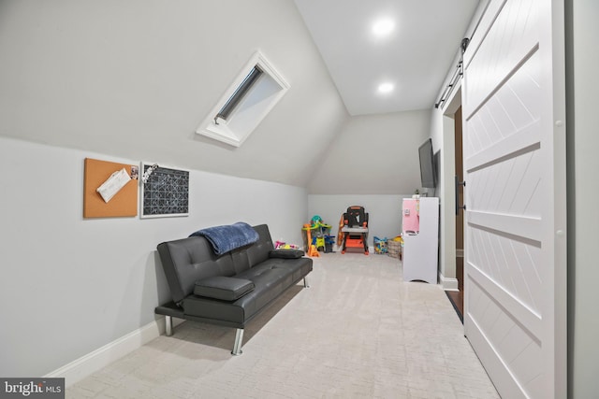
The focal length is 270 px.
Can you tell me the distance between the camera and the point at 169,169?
8.49ft

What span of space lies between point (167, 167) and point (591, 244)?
9.28ft

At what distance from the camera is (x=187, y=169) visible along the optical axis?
284 centimetres

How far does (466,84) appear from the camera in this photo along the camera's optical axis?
7.87 ft

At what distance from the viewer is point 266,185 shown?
4.68m

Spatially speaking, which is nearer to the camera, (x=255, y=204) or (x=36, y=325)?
(x=36, y=325)

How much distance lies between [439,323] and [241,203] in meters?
2.76

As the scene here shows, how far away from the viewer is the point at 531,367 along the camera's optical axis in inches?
52.7

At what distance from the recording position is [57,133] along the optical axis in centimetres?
168

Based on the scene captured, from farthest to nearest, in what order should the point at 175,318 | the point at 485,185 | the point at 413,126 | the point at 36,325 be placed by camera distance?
the point at 413,126, the point at 175,318, the point at 485,185, the point at 36,325

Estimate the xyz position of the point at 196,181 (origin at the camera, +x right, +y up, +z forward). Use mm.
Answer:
(-1120, 193, 2977)

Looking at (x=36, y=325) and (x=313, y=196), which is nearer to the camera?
(x=36, y=325)

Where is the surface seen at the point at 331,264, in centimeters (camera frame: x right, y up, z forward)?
(62, -126, 527)

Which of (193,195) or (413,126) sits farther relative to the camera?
(413,126)

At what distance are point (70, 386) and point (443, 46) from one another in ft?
14.4

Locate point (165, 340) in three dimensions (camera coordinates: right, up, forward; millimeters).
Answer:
(-1143, -1202, 2338)

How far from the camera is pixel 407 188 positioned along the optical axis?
626cm

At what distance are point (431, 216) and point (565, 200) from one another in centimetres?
313

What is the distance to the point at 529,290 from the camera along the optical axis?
136cm

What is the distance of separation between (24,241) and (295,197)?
475 centimetres

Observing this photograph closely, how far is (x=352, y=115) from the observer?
538 cm

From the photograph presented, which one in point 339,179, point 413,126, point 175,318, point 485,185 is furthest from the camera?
point 339,179

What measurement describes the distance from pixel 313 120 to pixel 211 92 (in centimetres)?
220
